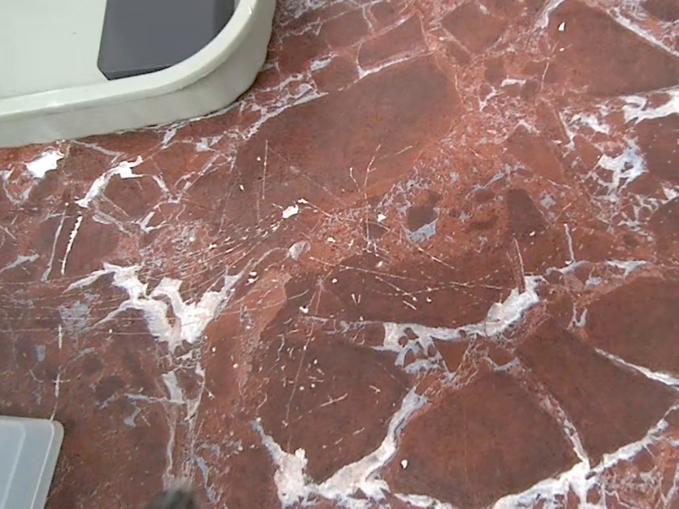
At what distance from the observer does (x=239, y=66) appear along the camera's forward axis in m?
0.312

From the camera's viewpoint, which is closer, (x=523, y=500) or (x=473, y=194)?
(x=523, y=500)

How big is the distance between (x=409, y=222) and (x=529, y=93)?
103 millimetres

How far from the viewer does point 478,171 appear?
302 millimetres

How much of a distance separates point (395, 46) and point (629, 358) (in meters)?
0.218

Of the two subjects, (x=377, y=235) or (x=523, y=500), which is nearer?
(x=523, y=500)

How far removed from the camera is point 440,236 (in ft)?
0.975

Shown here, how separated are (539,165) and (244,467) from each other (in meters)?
0.212

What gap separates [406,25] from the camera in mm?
337

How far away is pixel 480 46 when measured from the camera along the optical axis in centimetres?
32.2

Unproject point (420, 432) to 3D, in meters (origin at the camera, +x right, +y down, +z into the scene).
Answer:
(0.042, 0.081, 0.275)

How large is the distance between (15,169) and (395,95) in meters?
0.232

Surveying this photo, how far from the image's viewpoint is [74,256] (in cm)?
34.4

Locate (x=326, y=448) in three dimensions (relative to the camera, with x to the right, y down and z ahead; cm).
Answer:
(-0.3, 8.7, 28.4)

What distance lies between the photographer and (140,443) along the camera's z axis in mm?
307

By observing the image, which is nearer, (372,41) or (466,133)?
(466,133)

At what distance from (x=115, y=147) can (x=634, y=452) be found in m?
0.330

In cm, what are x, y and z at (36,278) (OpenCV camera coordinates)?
(-16.3, 1.0, 34.6)

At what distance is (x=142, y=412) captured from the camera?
0.311 meters

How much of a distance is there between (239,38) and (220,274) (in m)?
0.119

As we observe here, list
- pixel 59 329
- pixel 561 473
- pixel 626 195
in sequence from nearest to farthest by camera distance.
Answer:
pixel 561 473, pixel 626 195, pixel 59 329

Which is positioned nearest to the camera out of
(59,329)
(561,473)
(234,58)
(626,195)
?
(561,473)

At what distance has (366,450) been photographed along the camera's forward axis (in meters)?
0.279
